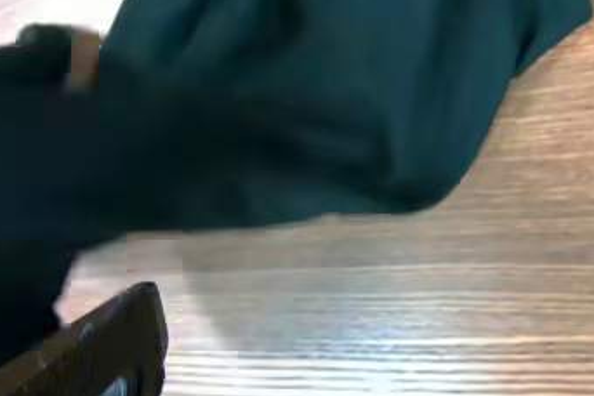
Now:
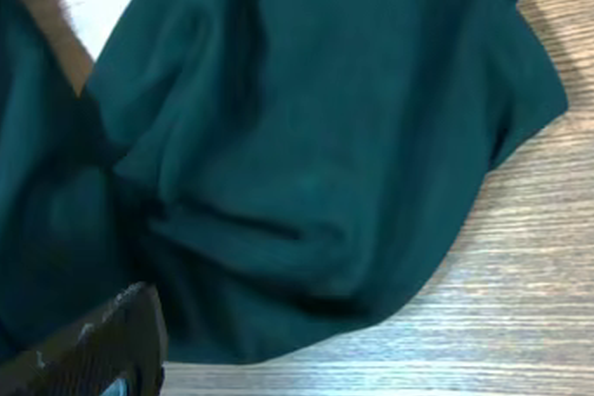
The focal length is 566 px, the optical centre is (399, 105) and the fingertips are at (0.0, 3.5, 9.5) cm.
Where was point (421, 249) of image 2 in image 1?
[447, 156]
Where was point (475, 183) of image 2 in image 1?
[499, 92]
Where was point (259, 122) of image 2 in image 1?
[294, 40]
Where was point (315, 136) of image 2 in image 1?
[345, 50]
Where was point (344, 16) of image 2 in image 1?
out of view
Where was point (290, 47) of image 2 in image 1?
out of view
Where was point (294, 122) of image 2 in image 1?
[324, 37]
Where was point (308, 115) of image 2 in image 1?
[338, 30]
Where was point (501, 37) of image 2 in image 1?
out of view
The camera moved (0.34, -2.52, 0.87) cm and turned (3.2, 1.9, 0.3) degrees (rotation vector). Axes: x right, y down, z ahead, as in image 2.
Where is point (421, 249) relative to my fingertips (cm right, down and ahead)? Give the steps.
Same point in image 1: (447, 156)
Lens distortion: small
Corrected for the turn = (447, 156) rotated by (-3.2, -1.9, -0.3) degrees = (429, 188)
Disparity in y = 188 - 249 = -61 px
Pixels from centre = 188 - 105 = 83 px
Depth = (focal length * move down - pixels from centre * move ahead) / disparity = (566 * (-2.52) - 83 * 0.87) / (-61) = (-1426.32 - 72.21) / (-61) = -1498.53 / (-61) = 24.6 cm
Right of the camera = (x - centre x) * depth / focal length = (421 - 399) * 24.6 / 566 = 1.0 cm
Down from the camera = (y - centre y) * depth / focal length = (249 - 105) * 24.6 / 566 = 6.3 cm
Offset = (right, down, depth) - fingertips = (1.0, 6.3, 24.6) - (0.0, 3.5, 9.5) = (1.0, 2.8, 15.1) cm
Is that point where the fingertips would close? no
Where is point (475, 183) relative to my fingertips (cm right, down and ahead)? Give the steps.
Same point in image 1: (499, 92)
Lens distortion: small
Corrected for the turn = (499, 92) rotated by (-3.2, -1.9, -0.3) degrees = (480, 123)
Disparity in y = 123 - 183 = -60 px
Pixels from centre = 123 - 105 = 18 px
Depth = (focal length * move down - pixels from centre * move ahead) / disparity = (566 * (-2.52) - 18 * 0.87) / (-60) = (-1426.32 - 15.66) / (-60) = -1441.98 / (-60) = 24.0 cm
Right of the camera = (x - centre x) * depth / focal length = (475 - 399) * 24.0 / 566 = 3.2 cm
Down from the camera = (y - centre y) * depth / focal length = (183 - 105) * 24.0 / 566 = 3.3 cm
Offset = (right, down, depth) - fingertips = (3.2, 3.3, 24.0) - (0.0, 3.5, 9.5) = (3.2, -0.2, 14.5) cm
Is that point where the fingertips would close? no
